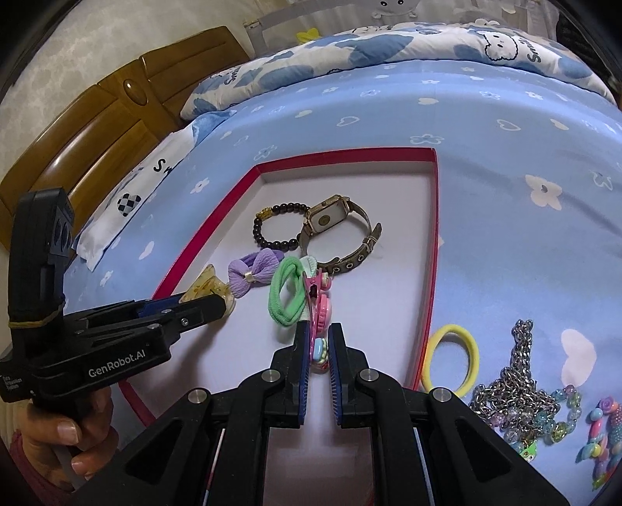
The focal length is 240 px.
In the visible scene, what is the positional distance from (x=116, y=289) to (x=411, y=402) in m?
0.411

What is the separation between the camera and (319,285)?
0.450ft

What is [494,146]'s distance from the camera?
0.184m

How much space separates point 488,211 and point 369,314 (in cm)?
12.7

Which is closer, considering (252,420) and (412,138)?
(252,420)

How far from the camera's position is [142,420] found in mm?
126

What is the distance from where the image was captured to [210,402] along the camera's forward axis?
0.061 meters

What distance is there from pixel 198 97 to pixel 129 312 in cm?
113.0

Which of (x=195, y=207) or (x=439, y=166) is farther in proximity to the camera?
(x=195, y=207)

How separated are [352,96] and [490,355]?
49.7 centimetres

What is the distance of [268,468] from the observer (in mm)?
96

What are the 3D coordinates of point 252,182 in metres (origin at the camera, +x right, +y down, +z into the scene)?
(-0.077, -0.104, 0.274)

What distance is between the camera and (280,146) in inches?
13.46

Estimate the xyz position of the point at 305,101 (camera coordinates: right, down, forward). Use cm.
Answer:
(-2.3, -39.7, 47.2)

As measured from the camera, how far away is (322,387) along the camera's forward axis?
0.120 meters

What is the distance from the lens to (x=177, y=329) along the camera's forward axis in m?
0.122

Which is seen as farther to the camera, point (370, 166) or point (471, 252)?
point (370, 166)
